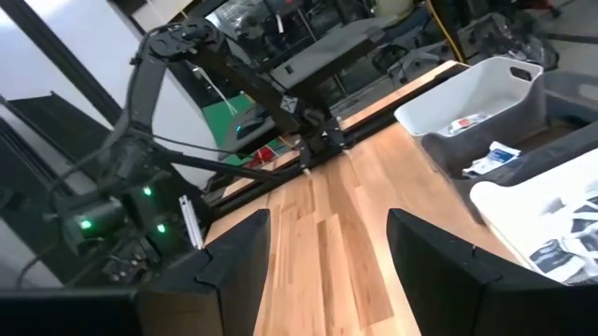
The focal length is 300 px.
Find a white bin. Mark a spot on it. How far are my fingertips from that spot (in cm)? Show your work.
Where the fingertips would meet: at (333, 219), depth ≈ 10.9 cm
White bin: at (484, 90), depth ≈ 53.9 cm
Ahead = object depth - fingertip depth = 53.9 - 10.9 = 43.0 cm
Right of the fingertips ≈ 31.4 cm
Down from the fingertips ≈ -15.8 cm
Total distance = √(ahead² + right² + down²) = √(43.0² + 31.4² + (-15.8)²) = 55.5 cm
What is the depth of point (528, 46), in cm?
180.5
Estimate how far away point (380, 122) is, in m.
0.722
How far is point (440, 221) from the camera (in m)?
0.407
